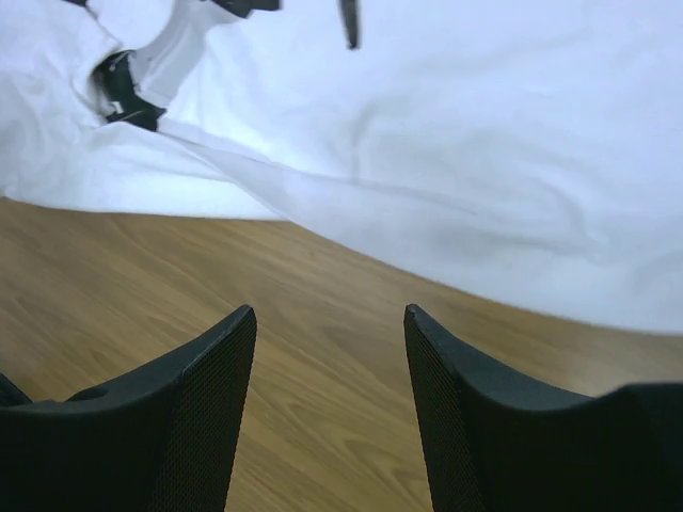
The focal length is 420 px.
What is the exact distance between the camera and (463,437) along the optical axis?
75 mm

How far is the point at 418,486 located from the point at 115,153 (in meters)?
0.320

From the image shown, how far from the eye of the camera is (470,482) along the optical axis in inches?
2.83

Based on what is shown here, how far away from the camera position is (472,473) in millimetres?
70

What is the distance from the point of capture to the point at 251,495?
31.9 cm

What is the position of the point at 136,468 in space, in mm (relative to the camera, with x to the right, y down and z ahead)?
(-33, 33, 65)

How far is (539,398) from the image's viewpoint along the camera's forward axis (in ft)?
0.221

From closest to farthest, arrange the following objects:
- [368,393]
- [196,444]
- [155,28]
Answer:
[196,444], [368,393], [155,28]

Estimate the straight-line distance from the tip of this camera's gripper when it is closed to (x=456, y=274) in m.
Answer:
0.102

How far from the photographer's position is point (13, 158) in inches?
15.20

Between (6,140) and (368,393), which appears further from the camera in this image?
(6,140)

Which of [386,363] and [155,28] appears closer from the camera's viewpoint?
[386,363]

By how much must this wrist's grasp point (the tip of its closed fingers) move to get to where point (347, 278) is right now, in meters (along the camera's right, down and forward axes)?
(0.008, -0.007, 0.106)

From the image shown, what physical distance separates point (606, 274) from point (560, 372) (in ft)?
0.177

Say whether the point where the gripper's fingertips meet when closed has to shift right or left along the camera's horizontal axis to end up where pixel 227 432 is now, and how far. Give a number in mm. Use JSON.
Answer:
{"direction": "left", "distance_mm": 25}

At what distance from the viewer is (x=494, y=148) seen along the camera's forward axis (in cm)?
20.8

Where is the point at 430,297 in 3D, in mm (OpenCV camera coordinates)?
(48, 22, 234)

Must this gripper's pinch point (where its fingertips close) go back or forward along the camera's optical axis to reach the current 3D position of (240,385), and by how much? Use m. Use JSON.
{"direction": "back", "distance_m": 0.023}

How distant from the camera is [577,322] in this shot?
20.3 cm

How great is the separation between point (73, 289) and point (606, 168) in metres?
0.424

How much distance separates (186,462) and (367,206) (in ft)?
0.587

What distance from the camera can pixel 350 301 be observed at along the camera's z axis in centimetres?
25.7

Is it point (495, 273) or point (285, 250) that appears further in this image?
point (285, 250)

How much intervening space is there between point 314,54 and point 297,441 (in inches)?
9.89

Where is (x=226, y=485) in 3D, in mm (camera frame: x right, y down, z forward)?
(-32, 61, 112)

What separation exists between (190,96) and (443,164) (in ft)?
0.602

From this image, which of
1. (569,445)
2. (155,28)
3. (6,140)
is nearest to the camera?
(569,445)
